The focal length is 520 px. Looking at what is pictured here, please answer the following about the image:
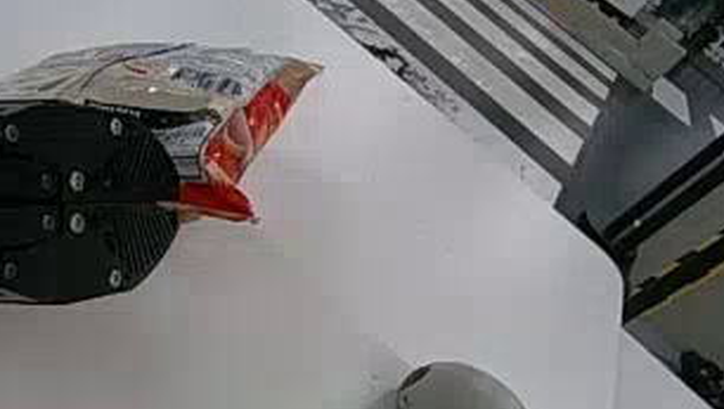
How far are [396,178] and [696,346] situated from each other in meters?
2.233

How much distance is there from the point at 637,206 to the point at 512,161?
1.996 ft

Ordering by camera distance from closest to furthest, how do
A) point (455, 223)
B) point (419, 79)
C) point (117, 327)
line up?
point (117, 327) < point (455, 223) < point (419, 79)

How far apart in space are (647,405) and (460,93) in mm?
2487

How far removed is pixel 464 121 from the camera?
103.80 inches

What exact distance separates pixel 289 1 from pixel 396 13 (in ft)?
9.167

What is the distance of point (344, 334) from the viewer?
33.0cm

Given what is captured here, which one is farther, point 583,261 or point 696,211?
point 696,211

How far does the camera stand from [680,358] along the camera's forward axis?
84.43 inches

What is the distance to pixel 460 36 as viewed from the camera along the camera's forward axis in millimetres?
3592

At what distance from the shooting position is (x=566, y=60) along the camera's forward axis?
4.812 metres

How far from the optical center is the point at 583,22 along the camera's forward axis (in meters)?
6.438

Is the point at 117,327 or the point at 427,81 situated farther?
the point at 427,81

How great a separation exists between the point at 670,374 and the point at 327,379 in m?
0.484

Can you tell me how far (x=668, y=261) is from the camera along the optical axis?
217.8 cm

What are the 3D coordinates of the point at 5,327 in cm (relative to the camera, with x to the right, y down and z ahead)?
(-16.5, 5.7, 23.0)

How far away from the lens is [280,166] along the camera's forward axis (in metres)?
0.408

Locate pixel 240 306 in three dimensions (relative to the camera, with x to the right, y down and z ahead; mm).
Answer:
(-73, 61, 304)

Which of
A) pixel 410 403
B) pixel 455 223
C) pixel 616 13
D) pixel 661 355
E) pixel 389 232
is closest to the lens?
pixel 410 403

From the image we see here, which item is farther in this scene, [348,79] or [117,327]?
[348,79]

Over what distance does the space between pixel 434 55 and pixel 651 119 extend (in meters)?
3.079

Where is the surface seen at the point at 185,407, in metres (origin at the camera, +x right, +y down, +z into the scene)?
(-0.087, 0.100, 0.248)

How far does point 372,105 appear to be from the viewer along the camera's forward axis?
55.5 centimetres
